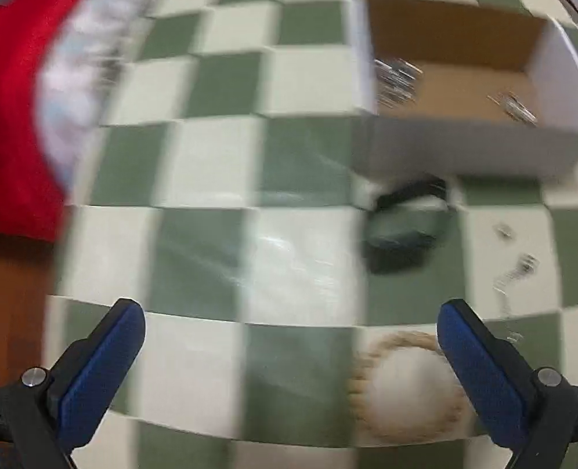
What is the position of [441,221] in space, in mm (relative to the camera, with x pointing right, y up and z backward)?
(105, 7, -229)

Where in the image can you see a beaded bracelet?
(403, 389)

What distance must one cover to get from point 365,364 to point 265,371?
62 millimetres

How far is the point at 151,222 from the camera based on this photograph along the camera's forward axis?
0.25m

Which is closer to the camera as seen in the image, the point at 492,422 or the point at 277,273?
the point at 492,422

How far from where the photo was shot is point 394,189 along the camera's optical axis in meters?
0.22

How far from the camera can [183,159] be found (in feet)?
0.88

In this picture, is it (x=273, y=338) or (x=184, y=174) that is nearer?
(x=273, y=338)

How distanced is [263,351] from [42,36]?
40.8 centimetres

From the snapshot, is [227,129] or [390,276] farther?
[227,129]

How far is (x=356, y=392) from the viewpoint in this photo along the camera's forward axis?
20.3 centimetres

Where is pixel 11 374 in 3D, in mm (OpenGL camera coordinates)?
(-705, -384, -658)

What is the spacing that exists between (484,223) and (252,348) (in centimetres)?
17.9

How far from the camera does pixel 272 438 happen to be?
0.20 m

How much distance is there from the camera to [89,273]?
246 mm

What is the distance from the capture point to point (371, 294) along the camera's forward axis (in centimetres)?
22.0

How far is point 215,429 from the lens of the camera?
0.668ft

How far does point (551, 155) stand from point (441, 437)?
0.20 m
